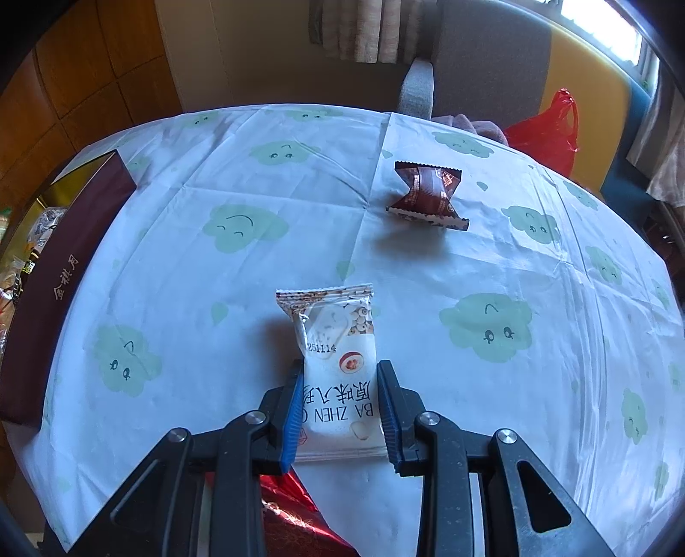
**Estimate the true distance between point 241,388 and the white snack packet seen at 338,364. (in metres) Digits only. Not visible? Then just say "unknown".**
0.053

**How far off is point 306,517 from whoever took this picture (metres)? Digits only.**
0.077

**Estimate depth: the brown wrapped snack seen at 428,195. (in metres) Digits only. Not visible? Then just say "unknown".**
0.151

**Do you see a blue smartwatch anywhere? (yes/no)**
no

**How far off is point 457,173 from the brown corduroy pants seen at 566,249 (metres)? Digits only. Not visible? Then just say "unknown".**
unknown

